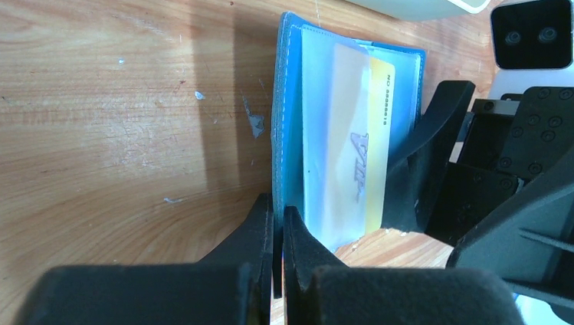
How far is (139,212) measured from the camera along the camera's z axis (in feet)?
0.372

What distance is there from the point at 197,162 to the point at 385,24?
0.460 feet

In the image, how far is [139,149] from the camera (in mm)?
111

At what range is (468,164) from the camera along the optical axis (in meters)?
0.204

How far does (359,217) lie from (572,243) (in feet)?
0.295

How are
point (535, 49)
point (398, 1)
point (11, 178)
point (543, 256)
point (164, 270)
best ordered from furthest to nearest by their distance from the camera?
point (535, 49) → point (398, 1) → point (543, 256) → point (11, 178) → point (164, 270)

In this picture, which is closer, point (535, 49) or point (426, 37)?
point (535, 49)

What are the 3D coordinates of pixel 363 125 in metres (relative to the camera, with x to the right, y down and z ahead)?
(0.035, -0.017, 0.153)

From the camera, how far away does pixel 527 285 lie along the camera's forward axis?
135mm

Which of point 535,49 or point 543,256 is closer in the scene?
point 543,256

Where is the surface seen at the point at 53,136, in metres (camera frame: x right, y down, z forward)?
(-0.067, -0.007, 0.093)

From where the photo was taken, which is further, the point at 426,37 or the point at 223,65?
the point at 426,37

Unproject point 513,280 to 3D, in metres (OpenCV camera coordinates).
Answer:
(0.092, 0.048, 0.133)

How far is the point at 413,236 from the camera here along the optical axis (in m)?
0.265

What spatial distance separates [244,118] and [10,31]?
0.078 m

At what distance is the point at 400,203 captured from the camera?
0.611ft

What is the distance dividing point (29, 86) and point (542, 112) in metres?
0.219

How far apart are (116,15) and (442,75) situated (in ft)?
0.765

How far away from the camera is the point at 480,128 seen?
8.07 inches

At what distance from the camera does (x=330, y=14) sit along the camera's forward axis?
0.534 ft

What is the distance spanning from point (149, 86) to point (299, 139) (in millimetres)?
56

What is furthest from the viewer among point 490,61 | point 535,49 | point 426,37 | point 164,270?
point 490,61

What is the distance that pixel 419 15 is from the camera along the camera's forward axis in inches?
7.17
